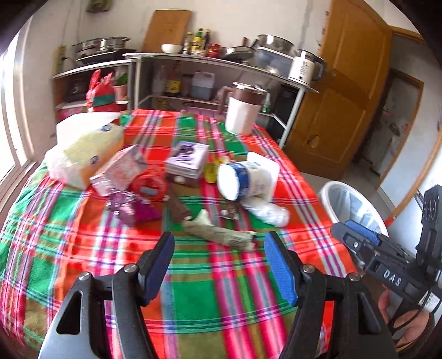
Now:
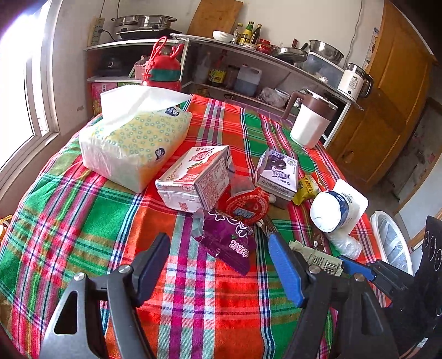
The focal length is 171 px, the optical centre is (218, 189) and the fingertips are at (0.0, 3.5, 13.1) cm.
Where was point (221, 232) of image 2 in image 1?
[117, 200]
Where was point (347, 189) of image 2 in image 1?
[255, 159]
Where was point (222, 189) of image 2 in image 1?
[132, 175]
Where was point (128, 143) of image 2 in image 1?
[73, 156]
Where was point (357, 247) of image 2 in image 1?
[281, 213]
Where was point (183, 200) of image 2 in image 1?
[105, 187]
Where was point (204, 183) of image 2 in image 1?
[113, 171]
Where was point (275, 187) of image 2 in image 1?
[178, 169]
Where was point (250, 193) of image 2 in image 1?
[144, 174]
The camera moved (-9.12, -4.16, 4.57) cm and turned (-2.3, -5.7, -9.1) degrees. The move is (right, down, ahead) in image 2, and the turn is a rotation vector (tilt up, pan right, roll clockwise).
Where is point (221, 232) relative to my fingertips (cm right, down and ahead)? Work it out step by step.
In image 1: (117, 200)
Lens distortion: too large to triangulate
Estimated depth ≈ 11.9 cm
Right of the camera = (x − centre x) × depth / focal length = (221 − 218) × 11.9 / 171 = 0.2 cm
Down from the camera = (y − centre y) × depth / focal length = (232 − 189) × 11.9 / 171 = 3.0 cm
From the fingertips = (right, down, depth) − fingertips = (0.2, 3.0, 11.9) − (0.0, 3.5, 13.1) = (0.2, -0.5, -1.2) cm
Between the fingers? yes
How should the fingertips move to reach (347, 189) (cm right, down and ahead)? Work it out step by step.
In image 1: (255, 159)
Lens distortion: too large to triangulate
Estimated depth ≈ 18.3 cm
Right of the camera ≈ 17.5 cm
Down from the camera ≈ 0.0 cm
From the fingertips = (right, down, depth) − fingertips = (17.5, 0.0, 18.3) − (0.0, 3.5, 13.1) = (17.5, -3.5, 5.2) cm
Between the fingers? no
